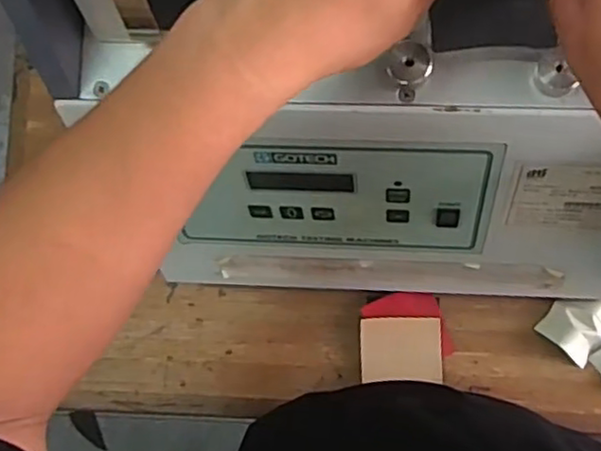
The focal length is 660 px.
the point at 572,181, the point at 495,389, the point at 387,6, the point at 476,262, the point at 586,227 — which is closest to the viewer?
the point at 387,6

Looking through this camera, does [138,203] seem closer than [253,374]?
Yes

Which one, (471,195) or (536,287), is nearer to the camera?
(471,195)

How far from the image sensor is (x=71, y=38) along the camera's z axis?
0.40 metres

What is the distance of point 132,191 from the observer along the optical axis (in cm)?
27.2

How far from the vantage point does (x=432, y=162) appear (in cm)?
40.6

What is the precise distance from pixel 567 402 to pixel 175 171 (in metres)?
0.45

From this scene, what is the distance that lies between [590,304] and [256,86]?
0.42 meters

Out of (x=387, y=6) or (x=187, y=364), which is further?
(x=187, y=364)

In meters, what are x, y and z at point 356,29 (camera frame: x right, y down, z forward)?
(0.023, -0.077, 0.269)

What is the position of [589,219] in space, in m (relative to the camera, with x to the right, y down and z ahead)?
(0.194, -0.005, 0.431)

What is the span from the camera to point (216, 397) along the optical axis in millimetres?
616

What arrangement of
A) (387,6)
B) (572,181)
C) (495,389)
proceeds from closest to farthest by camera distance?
1. (387,6)
2. (572,181)
3. (495,389)

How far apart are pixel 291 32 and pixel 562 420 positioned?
1.510ft

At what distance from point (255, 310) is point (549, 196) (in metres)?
0.30

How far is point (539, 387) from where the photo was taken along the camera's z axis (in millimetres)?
572

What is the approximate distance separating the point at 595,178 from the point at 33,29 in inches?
12.91

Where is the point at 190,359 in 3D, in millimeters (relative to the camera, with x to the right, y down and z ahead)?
(-102, 126, 624)

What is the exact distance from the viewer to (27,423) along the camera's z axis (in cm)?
29.2

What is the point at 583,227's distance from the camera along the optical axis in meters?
0.44

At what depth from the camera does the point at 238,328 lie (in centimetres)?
62.1

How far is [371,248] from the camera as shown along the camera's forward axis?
494 millimetres

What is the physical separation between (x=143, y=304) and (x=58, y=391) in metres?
0.34
